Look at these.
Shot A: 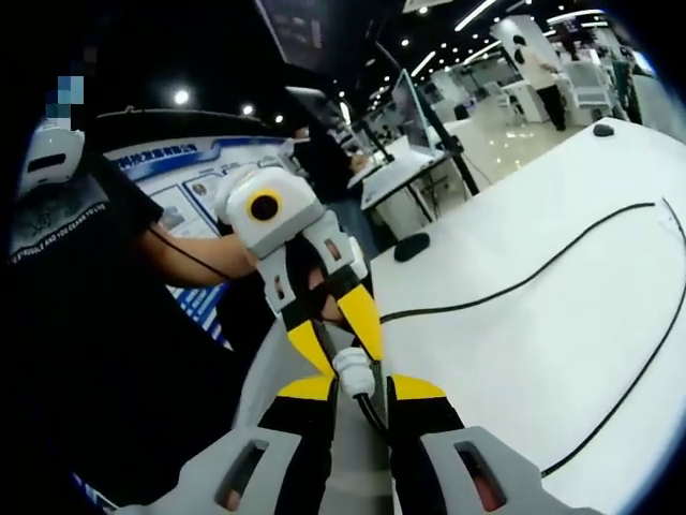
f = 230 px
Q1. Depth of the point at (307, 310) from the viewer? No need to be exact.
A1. 0.17 m

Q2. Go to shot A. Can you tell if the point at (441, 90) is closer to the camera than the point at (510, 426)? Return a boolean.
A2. false

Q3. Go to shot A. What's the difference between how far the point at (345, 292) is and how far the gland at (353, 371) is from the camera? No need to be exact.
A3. 0.06 m

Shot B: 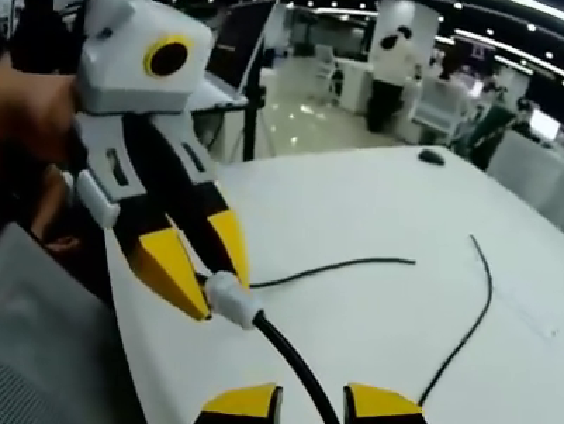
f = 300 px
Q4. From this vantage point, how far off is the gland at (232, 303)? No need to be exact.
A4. 0.13 m

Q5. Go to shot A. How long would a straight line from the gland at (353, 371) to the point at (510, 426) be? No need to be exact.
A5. 0.20 m

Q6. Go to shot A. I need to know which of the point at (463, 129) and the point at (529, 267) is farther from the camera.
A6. the point at (463, 129)

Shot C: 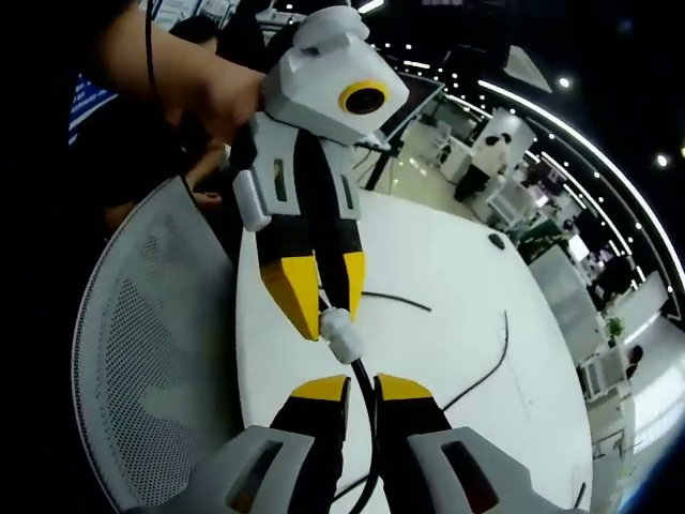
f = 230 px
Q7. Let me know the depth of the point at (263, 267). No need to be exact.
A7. 0.11 m

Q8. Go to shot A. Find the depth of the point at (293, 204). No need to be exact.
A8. 0.15 m

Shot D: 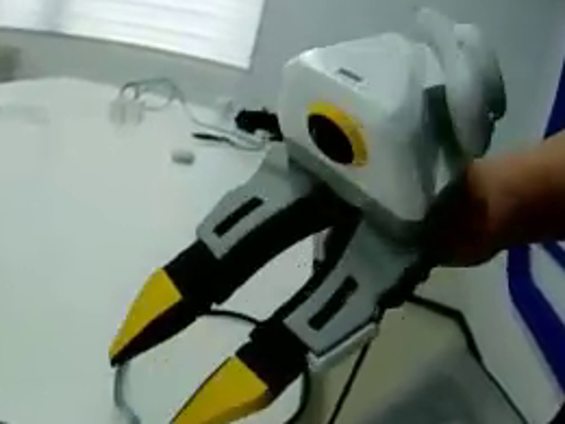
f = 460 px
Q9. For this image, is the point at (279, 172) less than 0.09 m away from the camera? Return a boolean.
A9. false

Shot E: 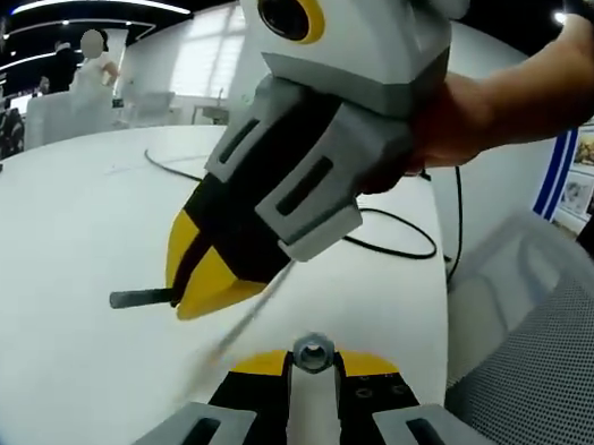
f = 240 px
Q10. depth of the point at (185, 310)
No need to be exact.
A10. 0.10 m

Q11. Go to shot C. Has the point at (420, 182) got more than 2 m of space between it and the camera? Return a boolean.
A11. true

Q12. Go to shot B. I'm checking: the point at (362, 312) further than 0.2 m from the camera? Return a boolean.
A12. true

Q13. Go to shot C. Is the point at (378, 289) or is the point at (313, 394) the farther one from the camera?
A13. the point at (378, 289)

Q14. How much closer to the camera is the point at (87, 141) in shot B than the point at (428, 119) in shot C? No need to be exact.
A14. 4.54 m

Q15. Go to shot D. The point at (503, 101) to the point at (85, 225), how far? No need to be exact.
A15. 0.59 m

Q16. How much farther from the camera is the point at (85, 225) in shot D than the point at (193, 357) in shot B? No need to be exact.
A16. 0.32 m

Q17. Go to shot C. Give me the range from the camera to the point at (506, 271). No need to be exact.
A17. 0.74 m

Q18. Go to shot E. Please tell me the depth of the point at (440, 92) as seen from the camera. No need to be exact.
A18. 0.08 m

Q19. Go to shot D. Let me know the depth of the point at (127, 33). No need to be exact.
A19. 2.34 m

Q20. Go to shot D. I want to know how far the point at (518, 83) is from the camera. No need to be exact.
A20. 2.17 m

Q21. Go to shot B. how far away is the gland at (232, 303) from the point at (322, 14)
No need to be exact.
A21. 6.55 m

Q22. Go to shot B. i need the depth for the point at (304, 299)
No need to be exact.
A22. 0.39 m

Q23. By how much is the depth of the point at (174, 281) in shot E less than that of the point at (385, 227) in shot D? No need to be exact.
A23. 0.09 m

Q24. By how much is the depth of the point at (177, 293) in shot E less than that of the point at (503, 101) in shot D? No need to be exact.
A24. 0.05 m

